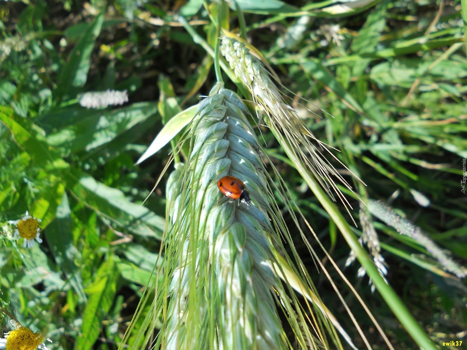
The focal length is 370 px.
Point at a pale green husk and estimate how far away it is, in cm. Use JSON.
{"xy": [282, 116], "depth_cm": 13.0}
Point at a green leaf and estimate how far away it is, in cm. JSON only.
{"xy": [100, 126], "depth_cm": 20.6}
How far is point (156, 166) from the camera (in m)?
0.254
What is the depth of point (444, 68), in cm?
24.0
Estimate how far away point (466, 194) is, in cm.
26.6
